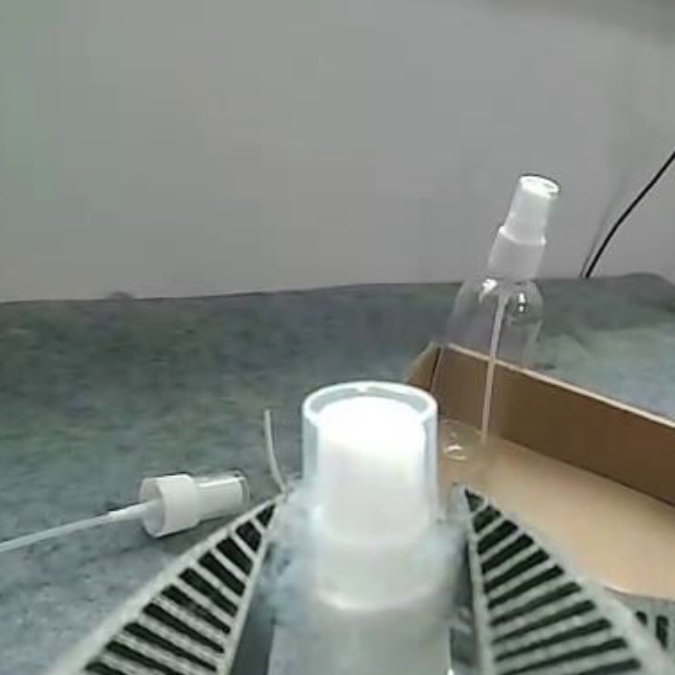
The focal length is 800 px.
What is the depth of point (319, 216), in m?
0.540
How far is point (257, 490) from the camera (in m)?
0.354
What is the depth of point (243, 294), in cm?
51.5
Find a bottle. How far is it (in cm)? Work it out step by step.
Position in the image: (499, 307)
Edge pixels: (453, 307), (539, 328)
Size in the image = sqrt((539 - 453)^2 + (328 - 307)^2) = 89 px
Physical size ≈ 4.2 cm
Distance = focal length * physical size / size in the image = 800 * 4.2 / 89 = 37.8 cm
